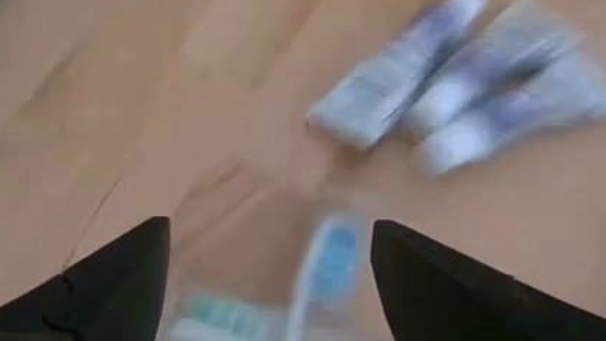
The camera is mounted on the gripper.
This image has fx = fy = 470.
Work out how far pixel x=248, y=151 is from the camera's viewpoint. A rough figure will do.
about 208 millimeters
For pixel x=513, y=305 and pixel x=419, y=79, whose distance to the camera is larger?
pixel x=419, y=79
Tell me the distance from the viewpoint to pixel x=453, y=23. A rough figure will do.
about 216 millimeters
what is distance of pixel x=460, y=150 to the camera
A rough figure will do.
about 194 millimeters
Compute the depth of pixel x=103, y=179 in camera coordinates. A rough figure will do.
about 196 millimeters
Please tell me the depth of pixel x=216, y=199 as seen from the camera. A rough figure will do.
about 199 millimeters
